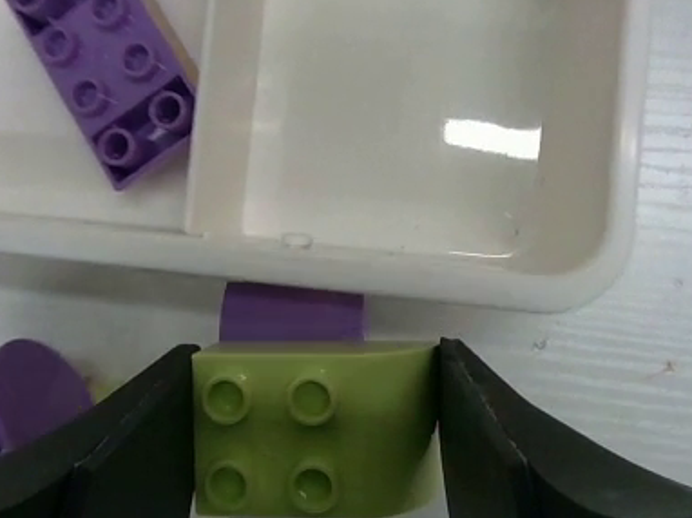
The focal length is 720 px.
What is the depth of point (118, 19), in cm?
17.8
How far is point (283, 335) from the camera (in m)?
0.153
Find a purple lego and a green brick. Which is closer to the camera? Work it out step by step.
Purple lego: pixel (98, 33), depth ≈ 18.2 cm
Green brick: pixel (308, 431), depth ≈ 13.4 cm
Comparison: 13.4 < 18.2
Closer: green brick
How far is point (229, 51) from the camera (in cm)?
17.3
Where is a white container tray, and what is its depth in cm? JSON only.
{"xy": [412, 24], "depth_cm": 19.1}
